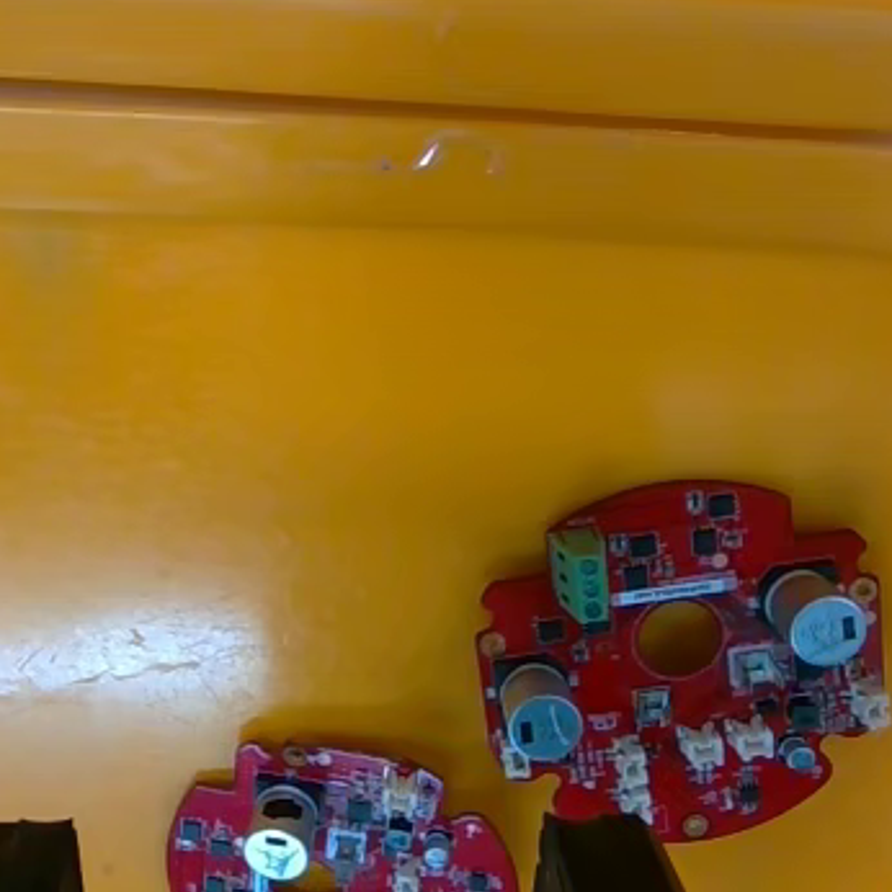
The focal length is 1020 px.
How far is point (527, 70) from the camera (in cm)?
12.8
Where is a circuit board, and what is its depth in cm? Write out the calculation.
Pixel: (669, 658)
Endpoints: (482, 678), (880, 644)
Span in pixels = √((880 - 482)² + (678 - 644)²) = 399 px
Real span ≈ 9.0 cm
Distance = focal length × real span / span in pixels = 1020 × 9.0 / 399 = 23.0 cm
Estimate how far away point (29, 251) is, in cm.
20.3
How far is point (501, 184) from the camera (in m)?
0.133
